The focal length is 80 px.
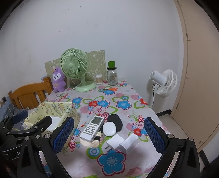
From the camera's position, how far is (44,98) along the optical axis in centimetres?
72.5

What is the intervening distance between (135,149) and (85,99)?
0.408m

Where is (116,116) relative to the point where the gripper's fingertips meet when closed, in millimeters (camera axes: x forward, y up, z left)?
(184, -47, -29)

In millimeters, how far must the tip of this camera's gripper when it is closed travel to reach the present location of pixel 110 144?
147

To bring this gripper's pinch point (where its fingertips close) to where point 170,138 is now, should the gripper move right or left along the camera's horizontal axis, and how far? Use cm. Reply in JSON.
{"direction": "right", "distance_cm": 6.2}

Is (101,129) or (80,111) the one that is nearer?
(101,129)

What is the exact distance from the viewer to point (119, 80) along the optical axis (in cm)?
75.5

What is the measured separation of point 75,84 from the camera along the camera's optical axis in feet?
2.478

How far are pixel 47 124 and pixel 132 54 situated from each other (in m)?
0.791

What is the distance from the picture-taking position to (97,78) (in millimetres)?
692

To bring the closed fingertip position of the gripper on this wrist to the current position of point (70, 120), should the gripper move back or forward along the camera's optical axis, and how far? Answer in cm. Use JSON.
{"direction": "back", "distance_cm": 3.0}

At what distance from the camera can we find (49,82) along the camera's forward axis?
2.194 feet

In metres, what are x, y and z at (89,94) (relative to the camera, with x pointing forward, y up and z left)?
(0.571, -0.002, 0.132)

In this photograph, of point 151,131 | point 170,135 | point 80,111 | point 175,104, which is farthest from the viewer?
point 175,104

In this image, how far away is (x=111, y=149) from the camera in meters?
0.226

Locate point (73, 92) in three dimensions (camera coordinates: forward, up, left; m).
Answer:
(0.627, 0.014, 0.282)

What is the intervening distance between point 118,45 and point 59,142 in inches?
30.00

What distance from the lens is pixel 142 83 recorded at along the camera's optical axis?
855 millimetres

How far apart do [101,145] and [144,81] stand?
0.797 metres

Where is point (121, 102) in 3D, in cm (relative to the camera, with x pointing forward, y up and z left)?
(45.0, -4.8, -6.8)

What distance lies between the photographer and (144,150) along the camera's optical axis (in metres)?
0.203

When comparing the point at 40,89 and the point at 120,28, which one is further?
the point at 40,89

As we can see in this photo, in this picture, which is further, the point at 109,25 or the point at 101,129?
the point at 109,25

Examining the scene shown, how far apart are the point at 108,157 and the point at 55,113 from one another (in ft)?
1.013

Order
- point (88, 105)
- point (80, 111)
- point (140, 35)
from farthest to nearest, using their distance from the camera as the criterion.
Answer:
point (140, 35) → point (88, 105) → point (80, 111)

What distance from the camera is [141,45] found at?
0.662 m

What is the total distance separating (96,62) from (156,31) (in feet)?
2.317
